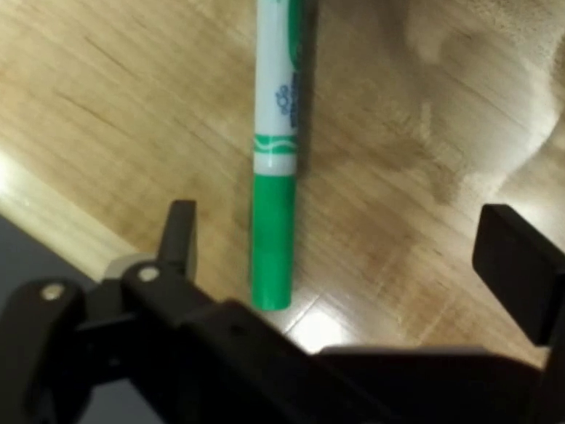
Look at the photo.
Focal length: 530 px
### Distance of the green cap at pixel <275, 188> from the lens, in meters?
It's about 0.177 meters away.

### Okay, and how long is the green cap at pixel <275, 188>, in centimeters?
4.8 centimeters or so.

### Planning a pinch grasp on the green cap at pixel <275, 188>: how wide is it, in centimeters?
I'd estimate 1.4 centimeters.

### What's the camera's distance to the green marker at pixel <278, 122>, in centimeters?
It's roughly 17.2 centimeters from the lens.

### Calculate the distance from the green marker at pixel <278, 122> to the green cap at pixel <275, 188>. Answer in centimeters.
I get 2.2 centimeters.

